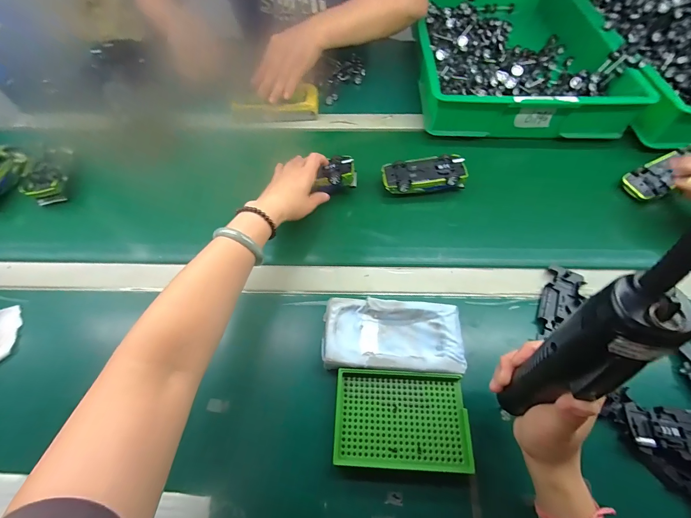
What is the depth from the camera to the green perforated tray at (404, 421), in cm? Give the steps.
Edges: (334, 421), (469, 421)
Physical size parallel to the image plane: about 14.3 cm
Size in the image = 469 - 334 = 135 px
Focal length: about 300 px
Depth = focal length * physical size / size in the image = 300 * 14.3 / 135 = 31.8 cm
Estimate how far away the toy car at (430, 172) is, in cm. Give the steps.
Edges: (382, 181), (467, 169)
Physical size parallel to the image plane: about 14.3 cm
Size in the image = sqrt((467 - 382)^2 + (181 - 169)^2) = 86 px
Depth = focal length * physical size / size in the image = 300 * 14.3 / 86 = 49.9 cm
